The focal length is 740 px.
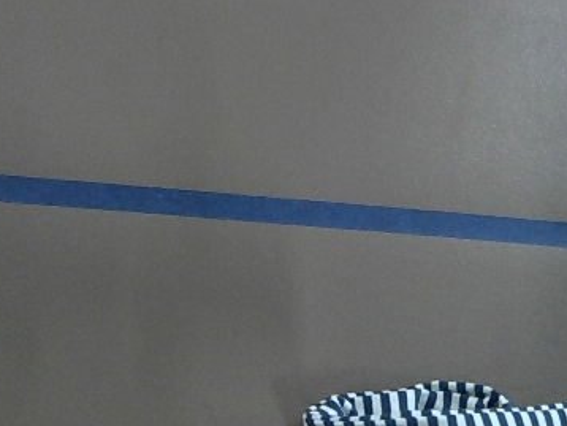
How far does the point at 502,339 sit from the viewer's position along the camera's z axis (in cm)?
26.6

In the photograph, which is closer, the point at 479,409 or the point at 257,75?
the point at 479,409

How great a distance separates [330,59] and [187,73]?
56 mm

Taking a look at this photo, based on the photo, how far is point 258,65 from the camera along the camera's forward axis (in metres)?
0.289

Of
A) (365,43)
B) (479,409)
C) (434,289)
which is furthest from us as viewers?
(365,43)

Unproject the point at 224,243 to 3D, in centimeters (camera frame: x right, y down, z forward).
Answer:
(-2.1, 1.1, 27.1)

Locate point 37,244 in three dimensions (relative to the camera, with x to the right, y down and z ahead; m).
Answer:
(-0.087, 0.011, 0.268)

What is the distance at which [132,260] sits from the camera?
0.878 feet

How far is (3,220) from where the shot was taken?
27.0cm

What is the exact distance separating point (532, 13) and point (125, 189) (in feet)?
0.593

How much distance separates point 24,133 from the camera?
0.912 feet

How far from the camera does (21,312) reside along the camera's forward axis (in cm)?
26.2

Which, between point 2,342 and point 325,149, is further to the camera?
point 325,149

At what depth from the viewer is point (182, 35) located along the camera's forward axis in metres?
0.291

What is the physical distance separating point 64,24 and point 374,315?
16.3 centimetres

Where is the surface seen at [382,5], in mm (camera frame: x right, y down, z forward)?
(41, -86, 299)

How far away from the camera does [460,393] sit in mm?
254

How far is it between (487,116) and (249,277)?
11.4 cm

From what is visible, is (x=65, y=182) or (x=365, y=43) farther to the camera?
(x=365, y=43)

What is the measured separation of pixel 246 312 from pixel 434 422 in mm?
74

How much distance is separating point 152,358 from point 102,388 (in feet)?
0.062

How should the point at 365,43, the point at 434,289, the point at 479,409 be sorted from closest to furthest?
the point at 479,409, the point at 434,289, the point at 365,43

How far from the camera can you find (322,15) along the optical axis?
29.6 centimetres
